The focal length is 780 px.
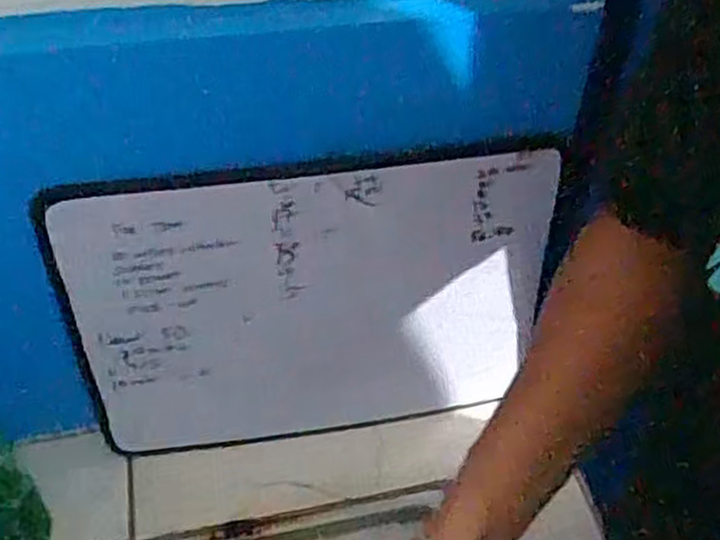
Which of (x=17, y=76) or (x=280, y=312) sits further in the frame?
(x=280, y=312)

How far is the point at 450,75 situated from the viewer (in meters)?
0.537

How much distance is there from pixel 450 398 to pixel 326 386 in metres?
0.126

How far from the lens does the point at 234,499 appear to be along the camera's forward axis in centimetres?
71.0

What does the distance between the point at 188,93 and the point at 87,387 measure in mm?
293

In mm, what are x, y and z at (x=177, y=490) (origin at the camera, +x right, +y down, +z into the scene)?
(-165, 199, 713)

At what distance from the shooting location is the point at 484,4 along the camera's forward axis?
0.508 meters

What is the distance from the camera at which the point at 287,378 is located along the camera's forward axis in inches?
27.56

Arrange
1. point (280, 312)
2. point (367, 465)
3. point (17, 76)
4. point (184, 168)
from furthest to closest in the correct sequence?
point (367, 465) → point (280, 312) → point (184, 168) → point (17, 76)

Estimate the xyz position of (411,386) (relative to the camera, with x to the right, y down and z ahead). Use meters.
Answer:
(0.049, 0.111, 0.737)

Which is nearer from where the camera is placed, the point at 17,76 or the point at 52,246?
the point at 17,76

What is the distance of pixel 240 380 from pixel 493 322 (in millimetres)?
230

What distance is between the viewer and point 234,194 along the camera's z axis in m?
0.563

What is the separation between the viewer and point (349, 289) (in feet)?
2.106

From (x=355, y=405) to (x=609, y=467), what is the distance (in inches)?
11.43

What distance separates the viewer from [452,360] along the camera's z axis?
723mm

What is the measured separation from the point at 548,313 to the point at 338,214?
6.86 inches

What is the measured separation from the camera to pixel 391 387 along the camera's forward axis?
73.2 cm

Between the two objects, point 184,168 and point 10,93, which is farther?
point 184,168

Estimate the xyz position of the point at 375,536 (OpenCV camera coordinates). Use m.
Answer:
(0.014, 0.239, 0.700)

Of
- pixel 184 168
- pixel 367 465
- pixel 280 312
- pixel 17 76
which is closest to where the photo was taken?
pixel 17 76

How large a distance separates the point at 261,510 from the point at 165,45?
16.43 inches

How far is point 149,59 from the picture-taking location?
48.8 cm
